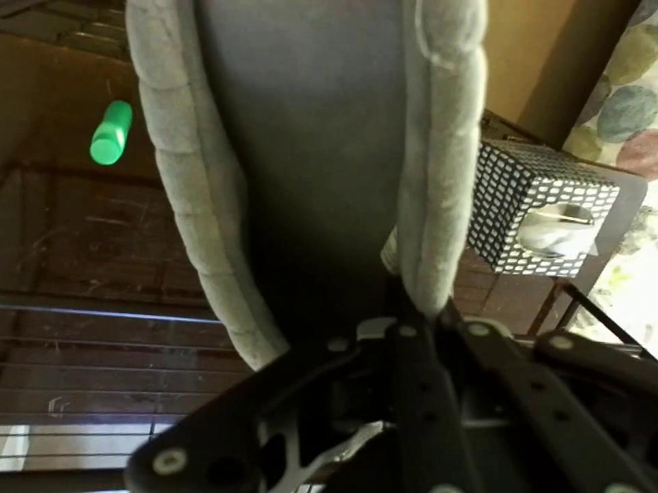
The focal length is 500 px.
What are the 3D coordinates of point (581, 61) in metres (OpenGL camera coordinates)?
(0.710, 0.521, -1.425)

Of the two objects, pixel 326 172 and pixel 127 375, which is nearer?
pixel 326 172

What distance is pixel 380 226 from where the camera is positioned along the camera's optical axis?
0.15 metres

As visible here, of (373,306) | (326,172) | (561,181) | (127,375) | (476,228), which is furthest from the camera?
(127,375)

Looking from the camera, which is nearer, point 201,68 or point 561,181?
point 201,68

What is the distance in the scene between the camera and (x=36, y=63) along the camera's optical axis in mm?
456

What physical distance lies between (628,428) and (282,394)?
7.5 centimetres

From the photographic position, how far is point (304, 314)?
6.73 inches

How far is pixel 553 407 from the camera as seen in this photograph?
0.09 m

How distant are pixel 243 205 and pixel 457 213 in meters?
0.06

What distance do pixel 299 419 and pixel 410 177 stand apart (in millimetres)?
64

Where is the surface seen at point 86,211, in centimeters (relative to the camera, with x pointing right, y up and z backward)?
(-26.1, 3.8, -53.8)

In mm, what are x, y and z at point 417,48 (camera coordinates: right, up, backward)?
(19, 43, -111)

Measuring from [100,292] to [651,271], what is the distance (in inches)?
54.06

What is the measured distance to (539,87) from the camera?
1454 millimetres

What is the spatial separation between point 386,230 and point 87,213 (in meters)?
0.48

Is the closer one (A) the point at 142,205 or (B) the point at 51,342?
(A) the point at 142,205

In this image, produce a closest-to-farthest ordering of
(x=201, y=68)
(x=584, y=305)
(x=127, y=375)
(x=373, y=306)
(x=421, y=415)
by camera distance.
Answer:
(x=421, y=415)
(x=201, y=68)
(x=373, y=306)
(x=127, y=375)
(x=584, y=305)

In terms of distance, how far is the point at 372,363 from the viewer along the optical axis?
0.12m

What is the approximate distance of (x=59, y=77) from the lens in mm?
466

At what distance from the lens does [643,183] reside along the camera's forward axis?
2.241 ft

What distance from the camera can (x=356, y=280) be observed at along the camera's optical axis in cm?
16.3

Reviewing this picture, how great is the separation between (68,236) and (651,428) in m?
0.57
